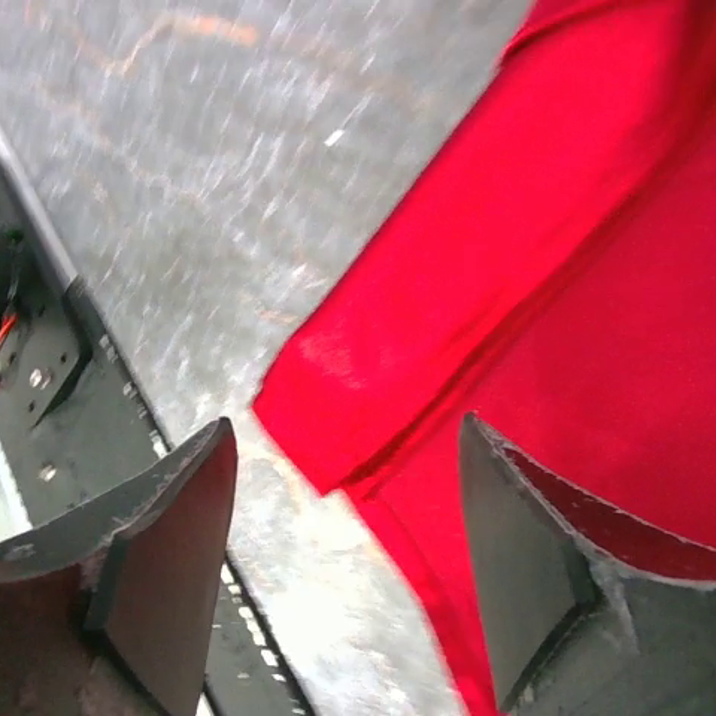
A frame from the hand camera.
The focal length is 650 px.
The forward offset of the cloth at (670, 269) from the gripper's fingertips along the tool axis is 2.4 in.
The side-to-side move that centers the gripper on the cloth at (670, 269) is 3.8 in to the right.
